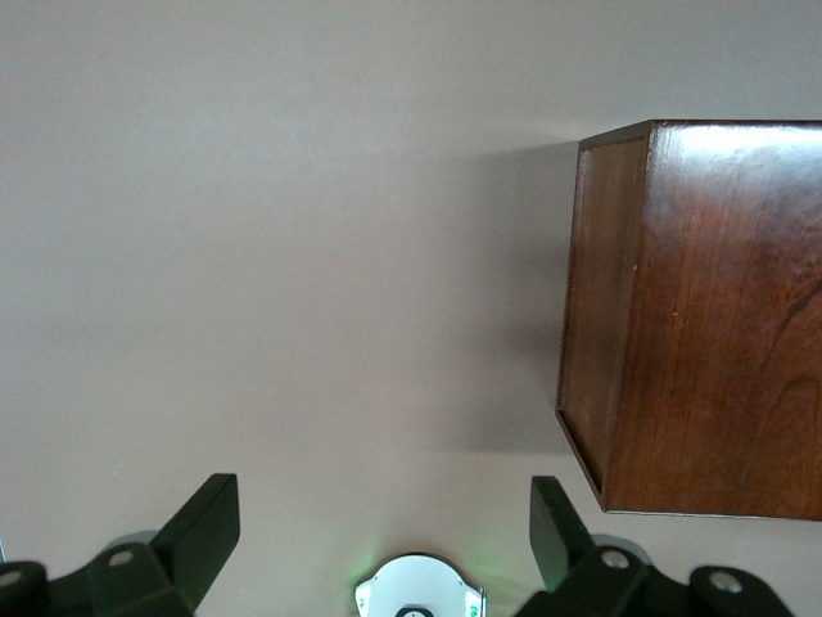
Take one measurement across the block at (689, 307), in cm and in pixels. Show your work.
Real size ≈ 34.0 cm
Endpoints: (689, 121), (689, 512)
Size in pixels = 512 - 121 = 391 px
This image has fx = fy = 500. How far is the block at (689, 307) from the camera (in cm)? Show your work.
Depth = focal length · real size / size in pixels = 500 · 34.0 / 391 = 43.5 cm
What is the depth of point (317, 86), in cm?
57.8
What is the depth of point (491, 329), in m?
0.640
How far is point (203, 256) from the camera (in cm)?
63.6
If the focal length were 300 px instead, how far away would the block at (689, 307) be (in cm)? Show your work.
Depth = focal length · real size / size in pixels = 300 · 34.0 / 391 = 26.1 cm
